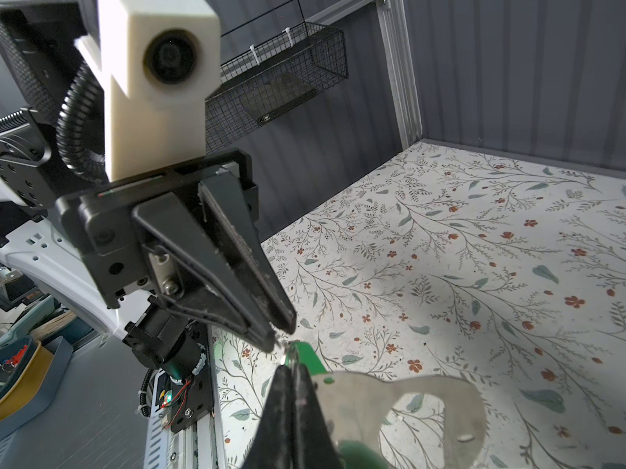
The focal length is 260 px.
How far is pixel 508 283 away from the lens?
15.25 inches

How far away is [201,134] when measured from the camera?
0.139 meters

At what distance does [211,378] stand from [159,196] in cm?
41.8

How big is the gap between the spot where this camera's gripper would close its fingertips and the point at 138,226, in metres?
0.091

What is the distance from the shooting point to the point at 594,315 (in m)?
0.326

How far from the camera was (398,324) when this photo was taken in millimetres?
400

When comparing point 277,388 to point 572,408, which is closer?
point 277,388

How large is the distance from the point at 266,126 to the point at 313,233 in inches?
11.17

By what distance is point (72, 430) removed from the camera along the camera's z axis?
1.523 feet

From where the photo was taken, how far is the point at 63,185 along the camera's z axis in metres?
0.184

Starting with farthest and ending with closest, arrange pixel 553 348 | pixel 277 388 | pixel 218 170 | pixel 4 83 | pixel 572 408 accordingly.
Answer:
pixel 4 83 → pixel 553 348 → pixel 572 408 → pixel 218 170 → pixel 277 388

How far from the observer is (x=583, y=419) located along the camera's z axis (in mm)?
269

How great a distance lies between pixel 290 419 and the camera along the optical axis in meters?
0.070

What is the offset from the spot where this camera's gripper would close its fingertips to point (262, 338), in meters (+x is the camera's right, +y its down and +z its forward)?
(-0.012, -0.009, 0.011)

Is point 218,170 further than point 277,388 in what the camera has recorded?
Yes

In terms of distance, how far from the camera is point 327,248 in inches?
23.10

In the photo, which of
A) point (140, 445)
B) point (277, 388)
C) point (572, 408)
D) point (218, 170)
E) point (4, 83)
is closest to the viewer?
point (277, 388)

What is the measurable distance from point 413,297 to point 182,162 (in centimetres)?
38.4

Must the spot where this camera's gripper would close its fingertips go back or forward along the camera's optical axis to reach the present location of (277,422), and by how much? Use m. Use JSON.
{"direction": "back", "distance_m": 0.028}

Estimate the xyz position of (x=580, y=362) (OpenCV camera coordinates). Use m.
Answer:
(0.276, 0.124, 0.300)

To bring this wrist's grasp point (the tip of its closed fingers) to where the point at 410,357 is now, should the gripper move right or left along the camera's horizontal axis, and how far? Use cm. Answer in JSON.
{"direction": "right", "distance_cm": 13.5}

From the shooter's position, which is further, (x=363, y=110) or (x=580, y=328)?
(x=363, y=110)

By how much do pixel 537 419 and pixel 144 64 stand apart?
40.5 centimetres

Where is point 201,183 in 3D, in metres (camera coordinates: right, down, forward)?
(-0.058, -0.025, 0.132)

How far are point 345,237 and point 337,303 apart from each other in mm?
165

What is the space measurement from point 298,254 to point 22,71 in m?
0.508

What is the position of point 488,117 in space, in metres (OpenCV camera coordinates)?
(0.396, -0.252, 0.627)
